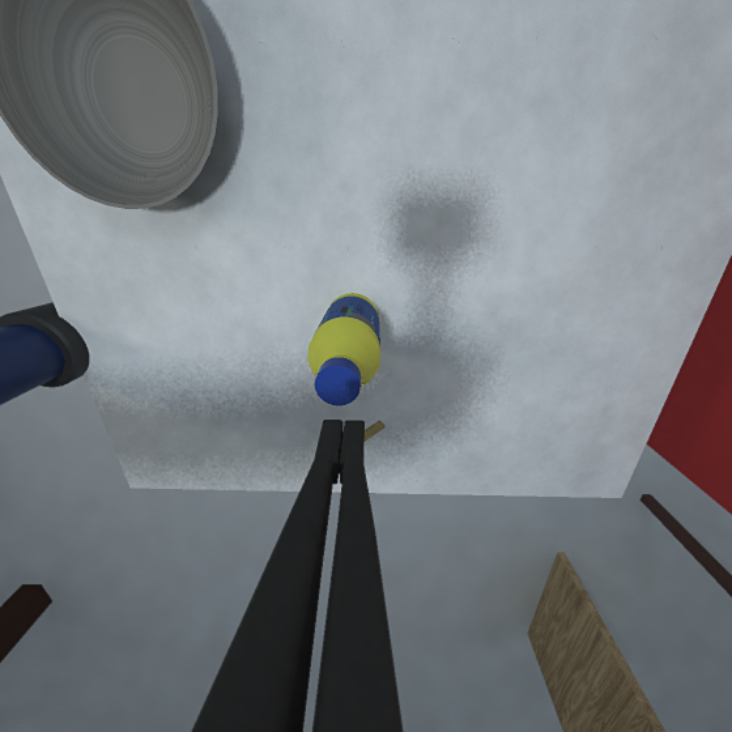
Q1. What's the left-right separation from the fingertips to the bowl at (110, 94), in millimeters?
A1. Left 205mm

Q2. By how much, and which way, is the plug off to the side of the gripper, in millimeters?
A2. Right 20mm

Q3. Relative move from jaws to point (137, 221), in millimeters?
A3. Left 214mm, up 95mm, forward 212mm

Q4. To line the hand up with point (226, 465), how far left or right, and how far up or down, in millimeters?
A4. Left 183mm, down 212mm

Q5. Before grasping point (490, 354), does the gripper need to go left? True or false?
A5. False

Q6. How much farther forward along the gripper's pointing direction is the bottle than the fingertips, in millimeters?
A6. 80mm

